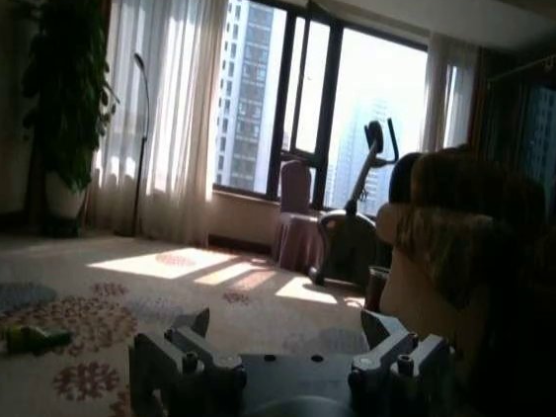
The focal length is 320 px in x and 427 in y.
What is the depth value of the surface at (56, 300)?
5.2 ft
nearer the camera? the surface at (270, 5) or the surface at (370, 230)
the surface at (370, 230)
How far would I have to move to get from the surface at (370, 230) to the surface at (39, 295) in a straight line?
8.5 ft
Is the surface at (50, 105) or the surface at (39, 295) the nearer one?
the surface at (39, 295)
Find the distance between the surface at (39, 117) and the camera.
8.6 ft
The surface at (204, 273) — depth?
8.4 ft
